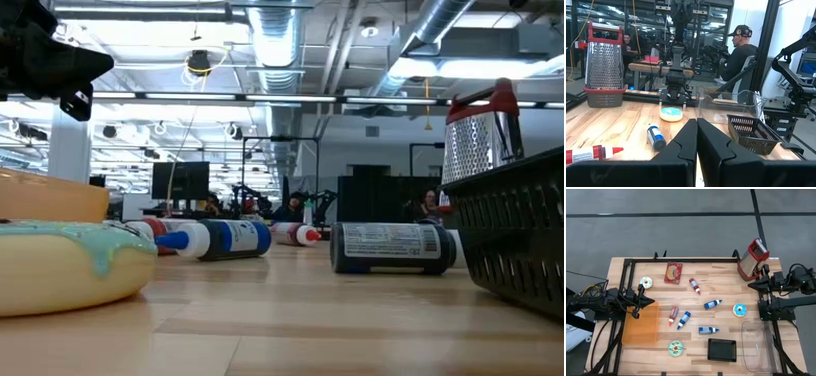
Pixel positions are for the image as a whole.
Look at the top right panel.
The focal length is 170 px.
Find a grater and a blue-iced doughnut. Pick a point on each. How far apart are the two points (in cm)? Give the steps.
Grater: pixel (604, 67), depth ≈ 62.1 cm
Blue-iced doughnut: pixel (671, 113), depth ≈ 61.0 cm
Gap in the image plane ≈ 29.6 cm
Depth gap = 62.1 − 61.0 = 1.1 cm
Distance = √(gap in the image plane² + depth gap²) = √(29.6² + 1.1²) = 29.6 cm
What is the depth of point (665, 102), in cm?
75.9
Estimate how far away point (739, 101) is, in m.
0.784
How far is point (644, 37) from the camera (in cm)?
453.3
